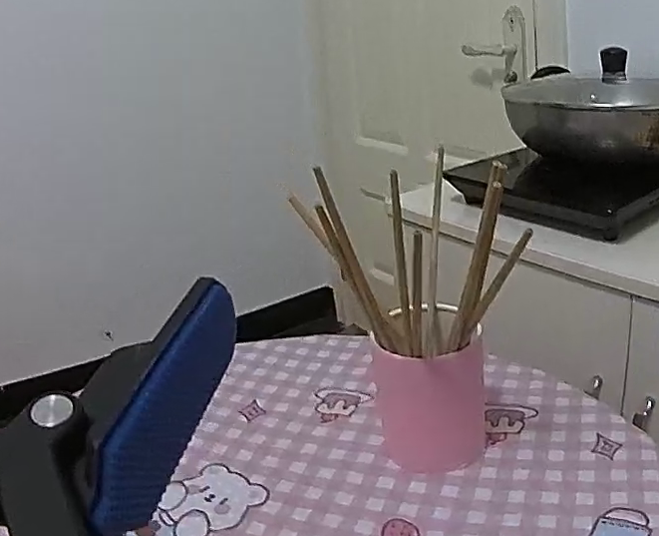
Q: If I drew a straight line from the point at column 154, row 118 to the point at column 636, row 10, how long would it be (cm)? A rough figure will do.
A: 132 centimetres
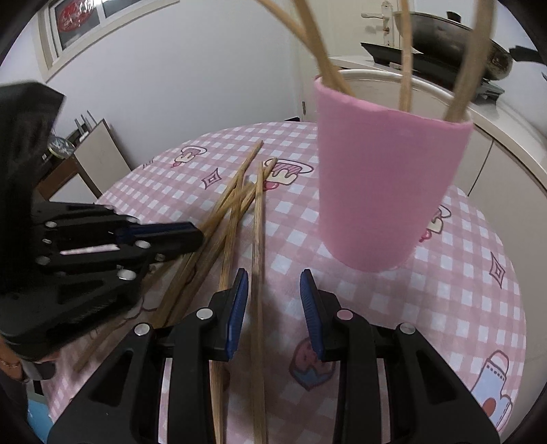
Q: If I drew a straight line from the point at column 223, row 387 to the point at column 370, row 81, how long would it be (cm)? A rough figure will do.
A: 21 centimetres
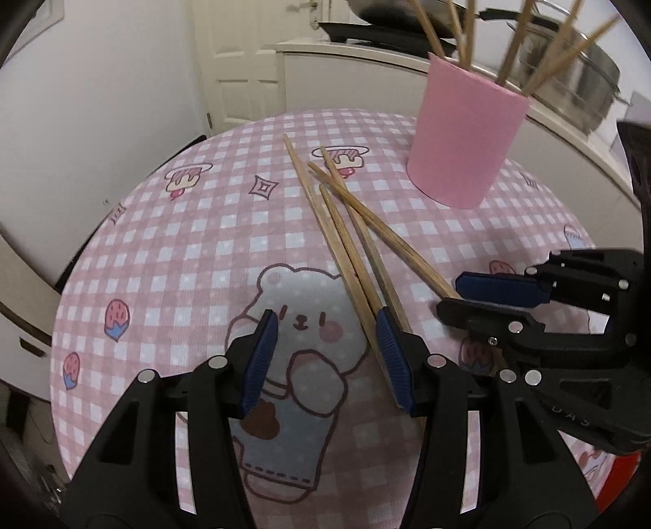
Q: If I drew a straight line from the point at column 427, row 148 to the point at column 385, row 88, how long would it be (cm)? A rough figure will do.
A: 29 centimetres
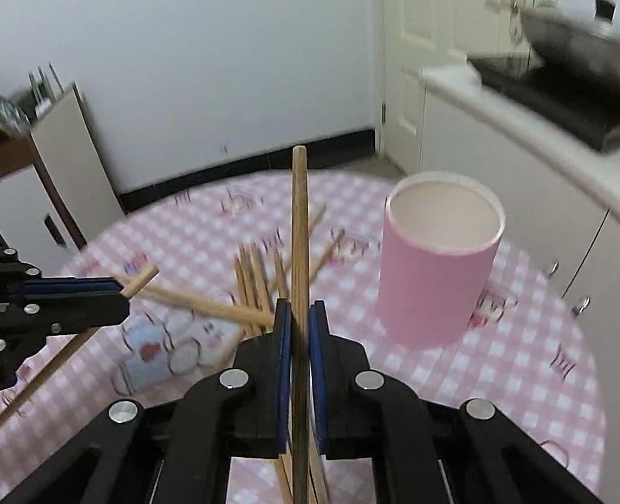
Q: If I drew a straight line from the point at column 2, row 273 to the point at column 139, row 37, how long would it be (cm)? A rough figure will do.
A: 147 centimetres
